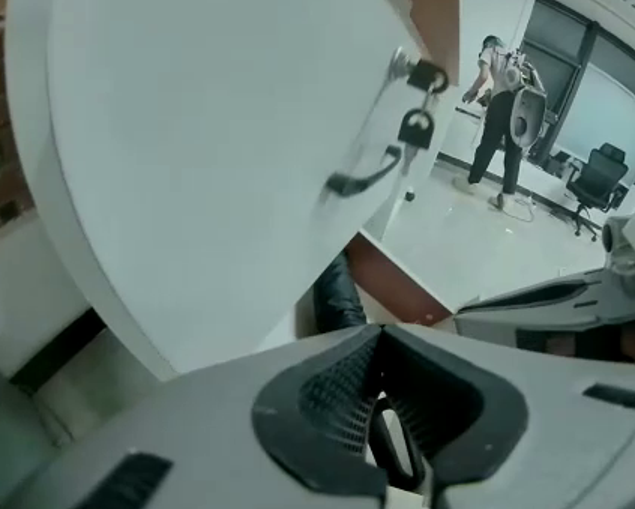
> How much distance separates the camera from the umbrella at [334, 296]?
31.3 centimetres.
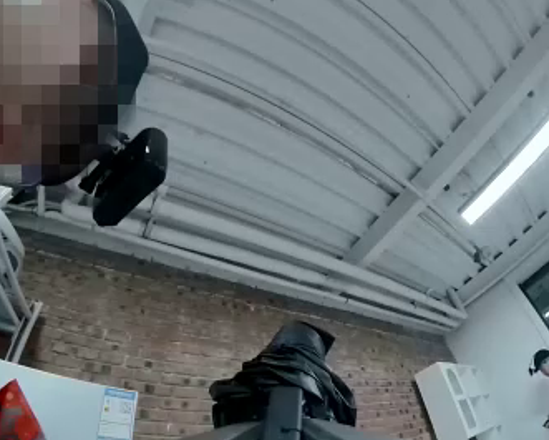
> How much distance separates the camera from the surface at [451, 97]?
140.7 centimetres.
